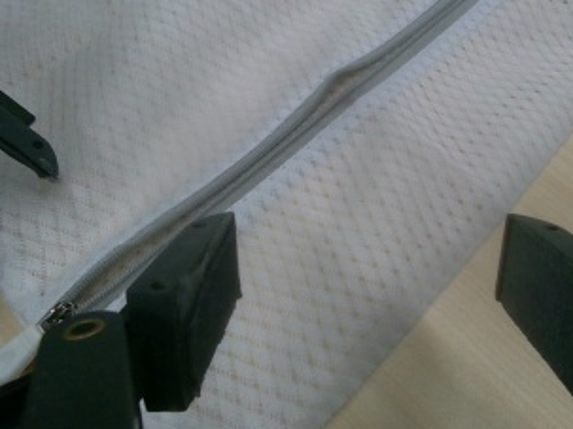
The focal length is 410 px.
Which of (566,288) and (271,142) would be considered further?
(271,142)

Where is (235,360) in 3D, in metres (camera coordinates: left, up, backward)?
(0.018, -0.053, -0.153)

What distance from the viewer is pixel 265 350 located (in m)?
0.15

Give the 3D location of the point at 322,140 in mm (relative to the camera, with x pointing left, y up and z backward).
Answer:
(-17, 33, -185)

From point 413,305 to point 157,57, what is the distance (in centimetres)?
16.6

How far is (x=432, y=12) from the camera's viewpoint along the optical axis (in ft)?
0.68

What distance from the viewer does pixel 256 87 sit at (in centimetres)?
19.9

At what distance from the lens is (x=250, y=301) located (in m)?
0.16

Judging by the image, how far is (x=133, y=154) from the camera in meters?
0.19

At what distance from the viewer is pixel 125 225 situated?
6.96 inches

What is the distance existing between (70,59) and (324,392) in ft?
0.64

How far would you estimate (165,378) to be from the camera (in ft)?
0.24

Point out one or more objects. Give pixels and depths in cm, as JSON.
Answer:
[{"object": "zipper", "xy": [309, 123], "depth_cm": 18.9}]

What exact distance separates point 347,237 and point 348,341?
0.04m

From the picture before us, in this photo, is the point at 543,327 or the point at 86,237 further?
the point at 86,237

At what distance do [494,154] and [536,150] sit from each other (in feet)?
0.07

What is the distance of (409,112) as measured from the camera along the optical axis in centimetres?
18.8

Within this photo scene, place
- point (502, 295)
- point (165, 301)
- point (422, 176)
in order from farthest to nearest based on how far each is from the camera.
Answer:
point (422, 176), point (502, 295), point (165, 301)
